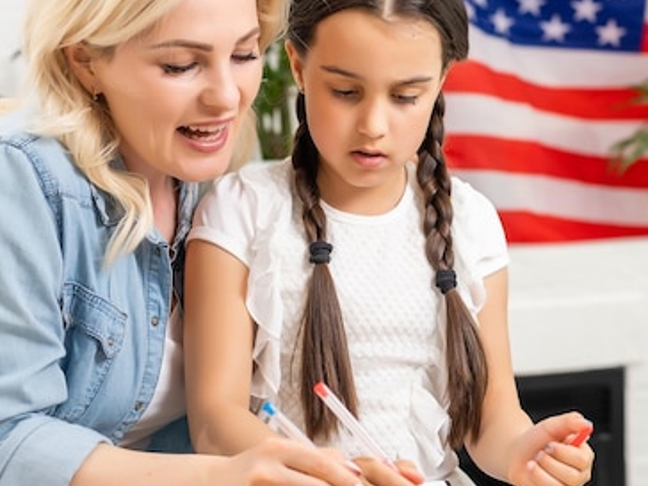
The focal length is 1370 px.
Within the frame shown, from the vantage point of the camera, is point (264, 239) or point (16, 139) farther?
point (264, 239)

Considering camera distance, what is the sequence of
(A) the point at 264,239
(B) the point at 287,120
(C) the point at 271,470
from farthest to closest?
(B) the point at 287,120, (A) the point at 264,239, (C) the point at 271,470

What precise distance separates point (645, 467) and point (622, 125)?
82cm

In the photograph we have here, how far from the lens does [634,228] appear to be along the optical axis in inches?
132

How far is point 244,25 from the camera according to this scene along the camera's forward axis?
1.26m

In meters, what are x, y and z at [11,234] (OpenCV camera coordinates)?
(-0.27, -0.01, 1.17)

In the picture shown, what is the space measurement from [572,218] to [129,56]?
221 centimetres

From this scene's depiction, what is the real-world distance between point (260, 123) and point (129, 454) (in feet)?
5.83

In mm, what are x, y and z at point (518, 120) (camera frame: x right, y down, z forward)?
(454, -286, 3189)

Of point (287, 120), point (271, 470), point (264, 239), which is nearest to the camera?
point (271, 470)

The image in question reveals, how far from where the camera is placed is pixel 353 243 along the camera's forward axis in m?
1.50

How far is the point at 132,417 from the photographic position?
1314mm

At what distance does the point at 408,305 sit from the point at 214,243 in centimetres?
23

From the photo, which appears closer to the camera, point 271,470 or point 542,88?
point 271,470

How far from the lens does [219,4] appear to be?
4.04ft

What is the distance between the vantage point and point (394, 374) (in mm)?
1480

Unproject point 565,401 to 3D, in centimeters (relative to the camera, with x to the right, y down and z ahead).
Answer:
(54, 35, 307)

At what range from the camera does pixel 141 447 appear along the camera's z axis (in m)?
1.43

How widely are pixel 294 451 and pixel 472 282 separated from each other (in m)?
0.50

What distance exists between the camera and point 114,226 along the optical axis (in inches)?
49.5

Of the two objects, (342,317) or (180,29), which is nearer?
(180,29)

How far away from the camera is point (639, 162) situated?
3334 millimetres

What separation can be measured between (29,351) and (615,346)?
82.7 inches
